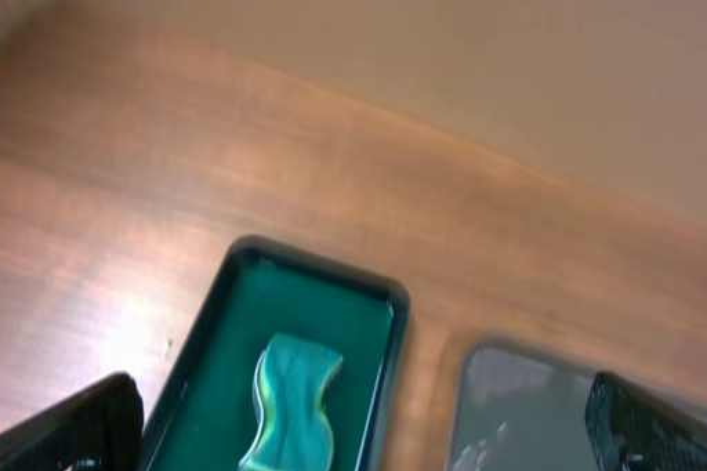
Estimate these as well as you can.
Relative to the gripper, how far over to the left or right is the tray at (286, 292), in cm? The TCP must translate sideways to align with the tray at (286, 292), by 8.0 cm to the left.
Approach-axis distance from fingertips to the tray at (286, 292), please. Answer in cm. Projected onto the approach axis, the distance from the fingertips to the tray at (286, 292) comes to 31.6 cm.
The green sponge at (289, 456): still ahead of the fingertips after they advance 7.4 cm in the direction they face? Yes.
right shift needed to reach the green sponge? No.
